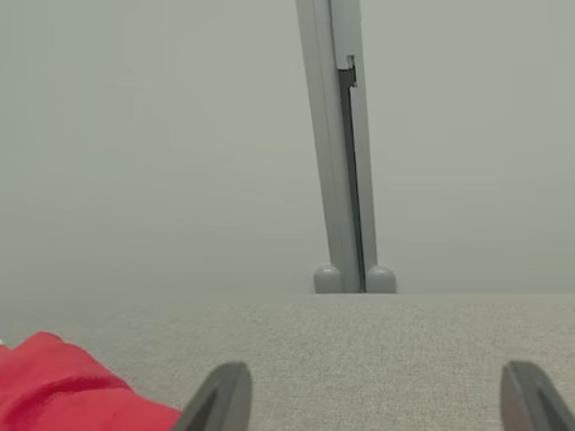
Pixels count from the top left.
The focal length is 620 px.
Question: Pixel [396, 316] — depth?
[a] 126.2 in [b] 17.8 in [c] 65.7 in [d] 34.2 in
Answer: [b] 17.8 in

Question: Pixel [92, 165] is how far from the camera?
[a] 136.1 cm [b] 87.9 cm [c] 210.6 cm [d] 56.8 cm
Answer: [b] 87.9 cm

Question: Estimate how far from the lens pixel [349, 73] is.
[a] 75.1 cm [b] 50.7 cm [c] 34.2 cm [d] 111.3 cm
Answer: [a] 75.1 cm

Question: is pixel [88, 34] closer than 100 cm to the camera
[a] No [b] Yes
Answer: [b] Yes

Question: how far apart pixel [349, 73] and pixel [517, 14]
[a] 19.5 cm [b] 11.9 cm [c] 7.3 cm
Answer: [a] 19.5 cm

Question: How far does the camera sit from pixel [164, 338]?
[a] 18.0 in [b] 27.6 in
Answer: [a] 18.0 in

